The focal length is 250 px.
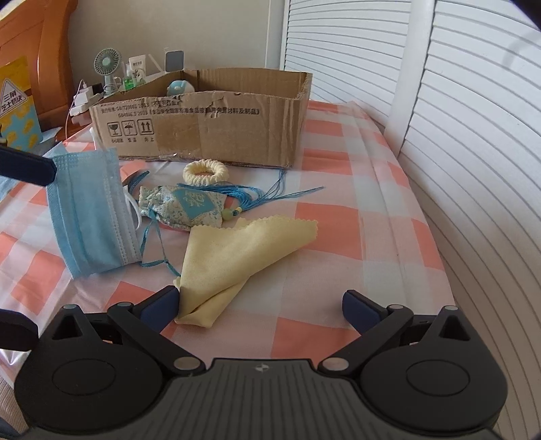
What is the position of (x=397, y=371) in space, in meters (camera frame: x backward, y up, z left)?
(-0.049, -0.034, -0.033)

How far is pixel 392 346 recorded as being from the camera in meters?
0.068

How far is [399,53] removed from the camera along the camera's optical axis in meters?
0.324

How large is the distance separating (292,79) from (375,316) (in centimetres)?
42.9

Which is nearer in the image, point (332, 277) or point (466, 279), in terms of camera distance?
point (332, 277)

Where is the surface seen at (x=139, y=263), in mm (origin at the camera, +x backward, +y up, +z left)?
(-168, -23, 90)

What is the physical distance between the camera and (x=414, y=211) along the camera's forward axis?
21.8cm

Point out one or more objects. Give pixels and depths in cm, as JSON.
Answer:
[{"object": "small fan", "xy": [108, 66], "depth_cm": 60.6}, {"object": "open cardboard box", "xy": [202, 129], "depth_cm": 23.6}, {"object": "folded yellow cloth", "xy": [237, 254], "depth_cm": 14.5}, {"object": "blue face mask", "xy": [87, 210], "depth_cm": 13.8}, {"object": "cream scrunchie", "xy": [205, 172], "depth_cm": 25.1}, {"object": "blue patterned sachet", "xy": [183, 208], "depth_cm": 18.3}]

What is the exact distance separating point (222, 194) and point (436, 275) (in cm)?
19.4

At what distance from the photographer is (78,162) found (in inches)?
5.02

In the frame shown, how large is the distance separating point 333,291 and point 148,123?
0.806ft

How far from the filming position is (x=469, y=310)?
25.0cm

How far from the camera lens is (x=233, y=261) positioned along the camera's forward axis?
14.1cm

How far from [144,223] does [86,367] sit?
168mm

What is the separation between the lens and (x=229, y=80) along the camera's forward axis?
41.1cm

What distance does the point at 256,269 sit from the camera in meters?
0.151

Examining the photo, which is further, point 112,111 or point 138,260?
point 112,111

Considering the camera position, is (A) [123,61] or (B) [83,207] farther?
(A) [123,61]
